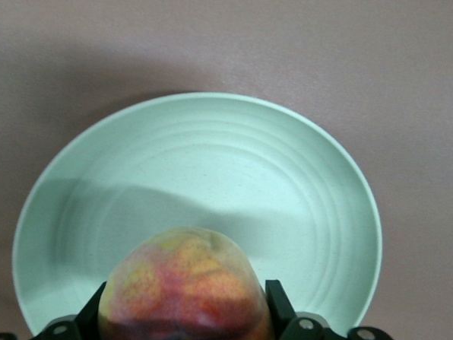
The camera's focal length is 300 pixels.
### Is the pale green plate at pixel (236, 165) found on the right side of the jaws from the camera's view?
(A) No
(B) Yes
(B) Yes

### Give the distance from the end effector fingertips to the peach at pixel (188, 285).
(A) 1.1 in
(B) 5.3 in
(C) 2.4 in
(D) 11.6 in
(C) 2.4 in

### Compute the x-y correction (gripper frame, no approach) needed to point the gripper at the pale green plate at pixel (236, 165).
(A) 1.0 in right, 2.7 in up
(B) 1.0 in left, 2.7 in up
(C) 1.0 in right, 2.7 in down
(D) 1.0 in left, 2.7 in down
(A) 1.0 in right, 2.7 in up

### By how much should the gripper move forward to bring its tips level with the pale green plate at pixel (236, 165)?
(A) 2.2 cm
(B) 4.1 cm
(A) 2.2 cm

